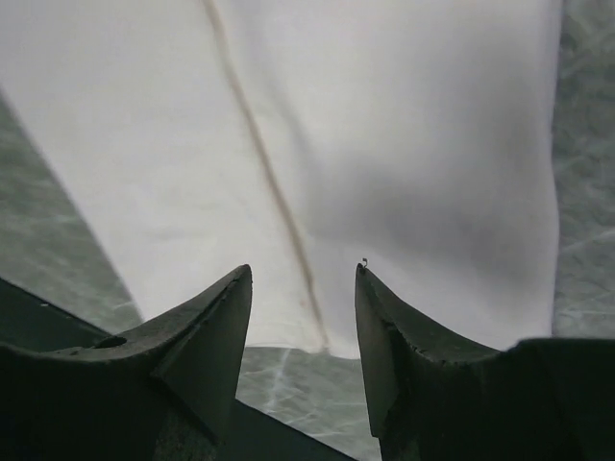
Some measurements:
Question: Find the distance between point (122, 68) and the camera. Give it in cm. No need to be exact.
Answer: ~17 centimeters

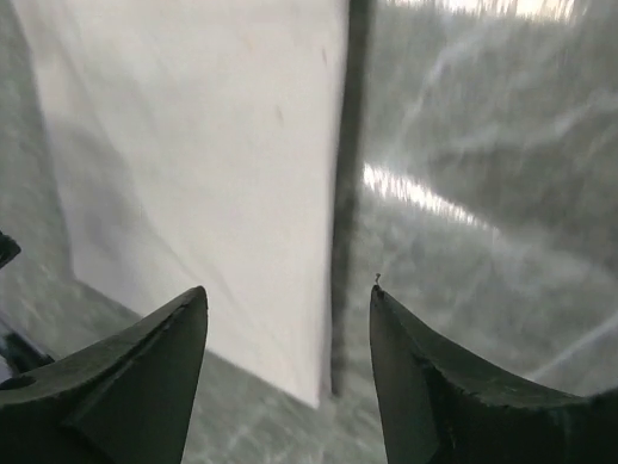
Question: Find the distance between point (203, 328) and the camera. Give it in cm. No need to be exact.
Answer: ~14 centimeters

